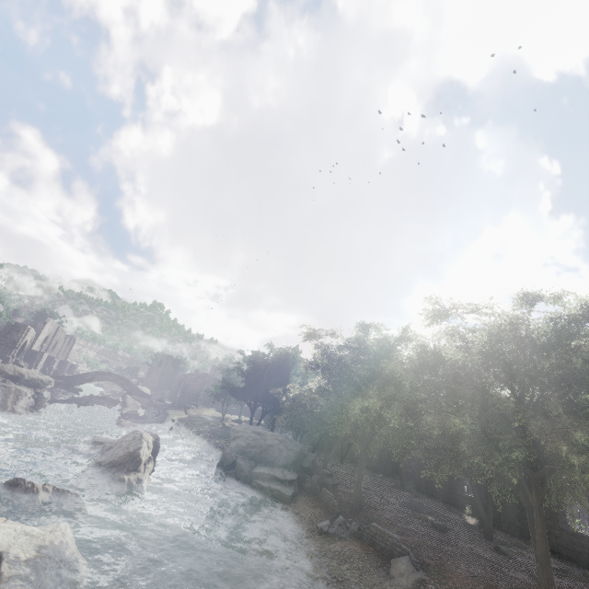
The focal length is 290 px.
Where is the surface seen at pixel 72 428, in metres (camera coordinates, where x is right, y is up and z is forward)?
(-23.14, -13.94, 30.66)

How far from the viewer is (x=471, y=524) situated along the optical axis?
21.4 meters

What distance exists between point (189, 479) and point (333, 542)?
13.0 m

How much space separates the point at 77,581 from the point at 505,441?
16777 mm

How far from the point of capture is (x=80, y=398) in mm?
49250

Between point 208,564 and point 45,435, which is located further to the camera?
point 45,435

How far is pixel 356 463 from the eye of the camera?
123 ft

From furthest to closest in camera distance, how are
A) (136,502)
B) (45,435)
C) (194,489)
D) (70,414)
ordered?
(70,414) > (45,435) > (194,489) > (136,502)

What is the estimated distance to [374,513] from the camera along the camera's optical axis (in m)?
18.1

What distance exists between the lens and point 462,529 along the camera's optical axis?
19.1m

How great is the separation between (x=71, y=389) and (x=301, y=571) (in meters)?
54.1

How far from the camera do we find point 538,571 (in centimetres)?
1112

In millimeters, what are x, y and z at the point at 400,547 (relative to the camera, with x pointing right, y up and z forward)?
(4723, -11225, 13086)

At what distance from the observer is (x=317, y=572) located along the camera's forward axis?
12.2 metres

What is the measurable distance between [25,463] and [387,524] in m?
22.7

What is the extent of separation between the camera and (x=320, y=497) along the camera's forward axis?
1978 cm

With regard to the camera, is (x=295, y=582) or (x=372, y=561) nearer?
(x=295, y=582)

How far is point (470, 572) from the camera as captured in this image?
12422 millimetres

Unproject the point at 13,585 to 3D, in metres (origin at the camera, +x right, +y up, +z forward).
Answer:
(-7.01, -7.27, 7.35)

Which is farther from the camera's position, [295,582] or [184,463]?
[184,463]

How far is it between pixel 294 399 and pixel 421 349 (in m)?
15.2

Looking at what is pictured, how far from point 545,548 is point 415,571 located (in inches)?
195

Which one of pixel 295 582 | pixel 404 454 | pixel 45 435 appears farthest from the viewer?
pixel 404 454
